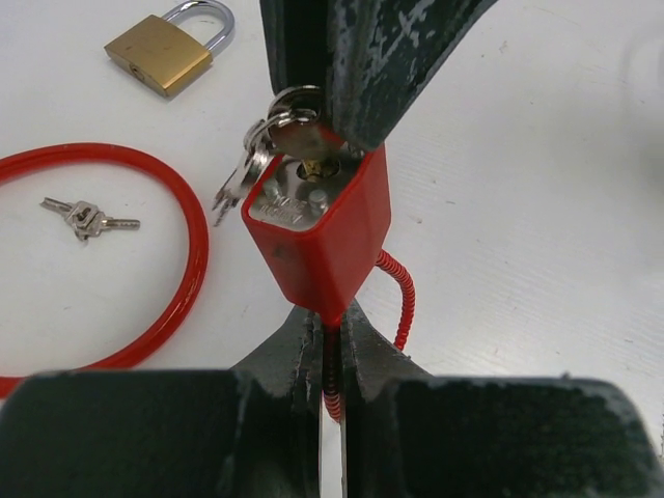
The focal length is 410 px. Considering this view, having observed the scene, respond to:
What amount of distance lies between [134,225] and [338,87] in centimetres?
25.0

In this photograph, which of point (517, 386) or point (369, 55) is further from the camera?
point (369, 55)

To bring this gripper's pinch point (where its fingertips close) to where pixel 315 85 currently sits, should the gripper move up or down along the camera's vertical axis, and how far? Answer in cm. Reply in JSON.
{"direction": "up", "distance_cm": 4.9}

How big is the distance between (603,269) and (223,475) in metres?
0.324

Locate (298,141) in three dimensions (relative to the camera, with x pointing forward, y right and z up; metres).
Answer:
(0.074, -0.006, 0.020)

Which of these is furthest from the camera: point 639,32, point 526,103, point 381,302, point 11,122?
point 639,32

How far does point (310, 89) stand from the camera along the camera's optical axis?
73 mm

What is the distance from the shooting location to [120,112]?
0.309 metres

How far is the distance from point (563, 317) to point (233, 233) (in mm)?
229

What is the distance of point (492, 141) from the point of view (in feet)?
1.053

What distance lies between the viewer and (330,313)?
93 mm

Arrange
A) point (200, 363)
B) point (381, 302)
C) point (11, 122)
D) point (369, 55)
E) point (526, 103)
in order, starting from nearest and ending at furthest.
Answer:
point (369, 55) < point (200, 363) < point (381, 302) < point (11, 122) < point (526, 103)

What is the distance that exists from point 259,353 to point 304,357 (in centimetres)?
1.0

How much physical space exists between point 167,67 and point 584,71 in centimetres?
35.3

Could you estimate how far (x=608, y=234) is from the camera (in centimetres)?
29.7

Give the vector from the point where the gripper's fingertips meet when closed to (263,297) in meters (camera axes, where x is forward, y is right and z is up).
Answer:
(0.113, -0.045, -0.010)

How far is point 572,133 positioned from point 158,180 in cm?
32.6

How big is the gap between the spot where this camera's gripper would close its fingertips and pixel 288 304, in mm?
117

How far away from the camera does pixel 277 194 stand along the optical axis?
0.075 m

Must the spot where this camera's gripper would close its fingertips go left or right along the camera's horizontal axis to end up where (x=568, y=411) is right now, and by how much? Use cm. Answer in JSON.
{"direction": "right", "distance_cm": 1.9}

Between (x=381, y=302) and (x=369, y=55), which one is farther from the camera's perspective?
(x=381, y=302)

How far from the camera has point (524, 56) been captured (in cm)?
35.9

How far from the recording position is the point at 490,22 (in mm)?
372

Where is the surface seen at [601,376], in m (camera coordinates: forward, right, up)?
(0.246, 0.164, -0.075)

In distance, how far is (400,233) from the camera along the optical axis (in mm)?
285

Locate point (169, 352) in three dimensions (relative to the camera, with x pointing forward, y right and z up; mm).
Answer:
(246, -99, -60)

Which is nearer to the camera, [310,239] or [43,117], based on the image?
[310,239]
